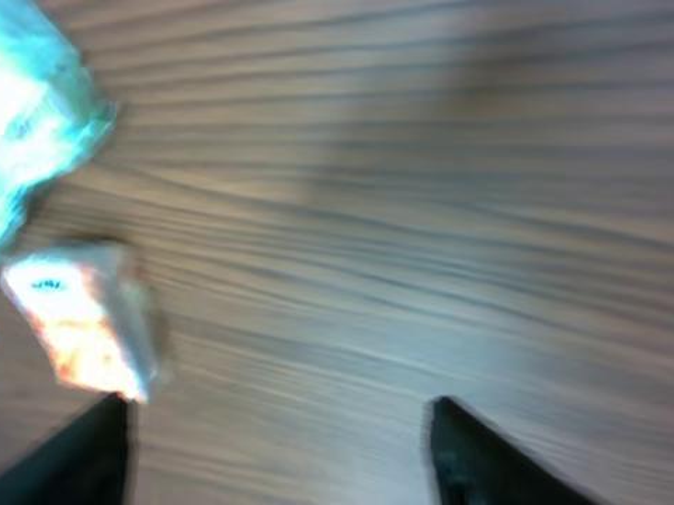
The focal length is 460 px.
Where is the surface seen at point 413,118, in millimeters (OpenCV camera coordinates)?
(23, -42, 144)

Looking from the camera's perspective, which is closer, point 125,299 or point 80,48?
point 80,48

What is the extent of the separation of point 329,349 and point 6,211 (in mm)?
146

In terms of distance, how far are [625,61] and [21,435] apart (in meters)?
0.410

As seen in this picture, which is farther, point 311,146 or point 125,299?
point 125,299

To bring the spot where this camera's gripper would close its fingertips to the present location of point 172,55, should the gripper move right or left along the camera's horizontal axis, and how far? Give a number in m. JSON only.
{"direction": "left", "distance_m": 0.048}

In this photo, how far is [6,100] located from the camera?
15.1 centimetres

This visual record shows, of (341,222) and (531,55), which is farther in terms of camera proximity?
(341,222)

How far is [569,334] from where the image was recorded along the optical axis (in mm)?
164

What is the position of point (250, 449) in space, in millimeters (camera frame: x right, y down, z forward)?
(-47, 108, 245)

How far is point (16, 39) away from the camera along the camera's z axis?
148mm

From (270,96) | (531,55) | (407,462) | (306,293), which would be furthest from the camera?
(407,462)

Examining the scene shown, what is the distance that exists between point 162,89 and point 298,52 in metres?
0.054

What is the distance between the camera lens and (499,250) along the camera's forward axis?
0.515ft

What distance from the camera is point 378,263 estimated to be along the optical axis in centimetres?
17.1

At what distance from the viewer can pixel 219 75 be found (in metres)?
0.152

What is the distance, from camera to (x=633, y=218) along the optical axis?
0.465 ft

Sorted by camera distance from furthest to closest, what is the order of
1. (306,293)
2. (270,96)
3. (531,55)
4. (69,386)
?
(69,386) > (306,293) > (270,96) > (531,55)

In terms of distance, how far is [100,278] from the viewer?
183 millimetres

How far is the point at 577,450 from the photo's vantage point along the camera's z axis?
0.613 feet

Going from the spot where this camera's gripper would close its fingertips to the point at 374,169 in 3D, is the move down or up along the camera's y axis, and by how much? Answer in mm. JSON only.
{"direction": "up", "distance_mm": 62}

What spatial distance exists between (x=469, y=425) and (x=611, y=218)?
9.6 centimetres

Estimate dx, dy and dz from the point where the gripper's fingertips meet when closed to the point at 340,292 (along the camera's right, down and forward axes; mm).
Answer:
(11, -19, 87)

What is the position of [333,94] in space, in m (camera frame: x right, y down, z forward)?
(-0.001, -0.051, 0.146)

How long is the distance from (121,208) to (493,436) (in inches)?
6.78

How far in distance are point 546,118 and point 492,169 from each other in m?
0.020

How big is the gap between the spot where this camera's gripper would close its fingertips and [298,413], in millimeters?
134
